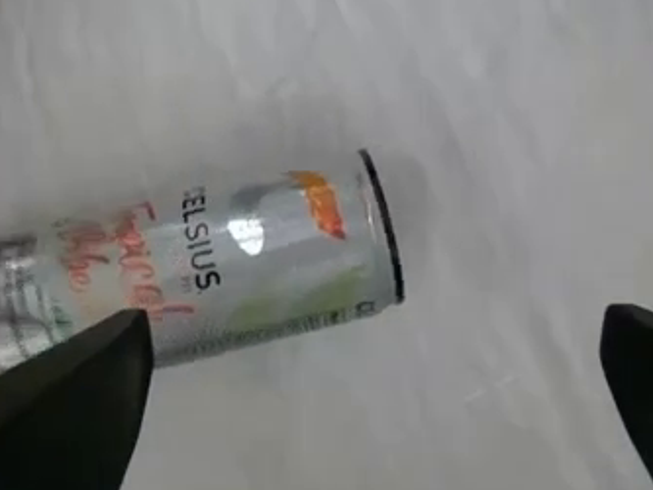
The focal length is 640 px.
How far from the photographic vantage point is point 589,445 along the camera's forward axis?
25.8 centimetres

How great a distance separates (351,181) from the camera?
0.619ft

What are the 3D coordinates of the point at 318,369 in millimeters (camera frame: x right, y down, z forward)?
(-3, 48, 248)

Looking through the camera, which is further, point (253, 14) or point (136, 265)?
point (253, 14)

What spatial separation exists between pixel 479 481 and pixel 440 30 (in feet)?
0.57

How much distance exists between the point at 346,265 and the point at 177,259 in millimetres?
48

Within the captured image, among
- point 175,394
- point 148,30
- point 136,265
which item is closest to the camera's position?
point 136,265

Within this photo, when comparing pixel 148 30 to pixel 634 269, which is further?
pixel 634 269

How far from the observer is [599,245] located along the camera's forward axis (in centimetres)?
24.5

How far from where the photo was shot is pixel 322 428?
252mm

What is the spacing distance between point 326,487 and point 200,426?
0.06 meters

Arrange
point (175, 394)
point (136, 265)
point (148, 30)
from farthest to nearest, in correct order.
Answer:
1. point (175, 394)
2. point (148, 30)
3. point (136, 265)

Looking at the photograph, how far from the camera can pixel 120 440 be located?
0.302 feet

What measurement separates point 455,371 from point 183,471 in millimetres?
114

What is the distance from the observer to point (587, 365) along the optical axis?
25.2 cm

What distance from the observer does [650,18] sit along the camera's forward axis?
232mm

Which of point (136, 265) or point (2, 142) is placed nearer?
point (136, 265)

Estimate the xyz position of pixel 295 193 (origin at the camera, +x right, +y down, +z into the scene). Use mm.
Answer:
(-9, -15, 187)

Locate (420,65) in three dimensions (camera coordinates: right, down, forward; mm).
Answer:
(34, -64, 232)

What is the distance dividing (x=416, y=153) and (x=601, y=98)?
0.07 meters

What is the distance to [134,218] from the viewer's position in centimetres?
18.8

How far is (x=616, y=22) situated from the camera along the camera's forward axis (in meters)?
0.23

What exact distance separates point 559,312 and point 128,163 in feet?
0.56
